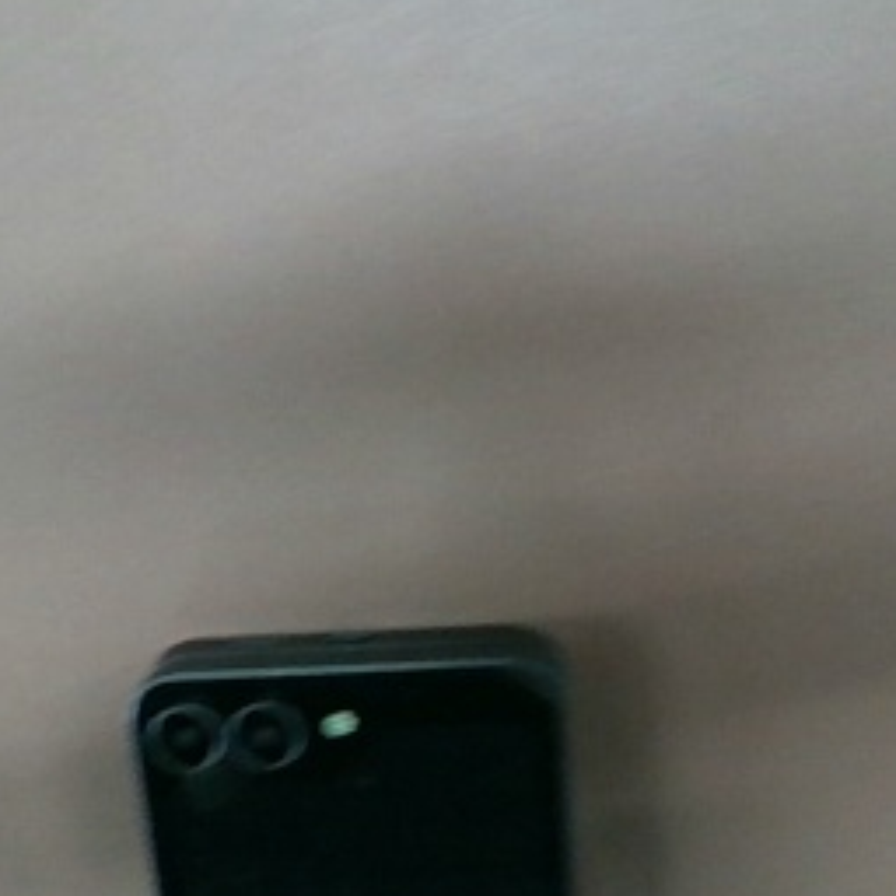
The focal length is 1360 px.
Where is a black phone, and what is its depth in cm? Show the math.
Position in the image: (355, 789)
Edges: (156, 870), (569, 855)
Size in pixels = sqrt((569 - 156)^2 + (870 - 855)^2) = 413 px
True size ≈ 6.9 cm
Depth = focal length * true size / size in pixels = 1360 * 6.9 / 413 = 22.7 cm
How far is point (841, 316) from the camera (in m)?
0.206
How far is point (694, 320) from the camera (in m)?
0.208
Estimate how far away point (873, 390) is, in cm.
20.9
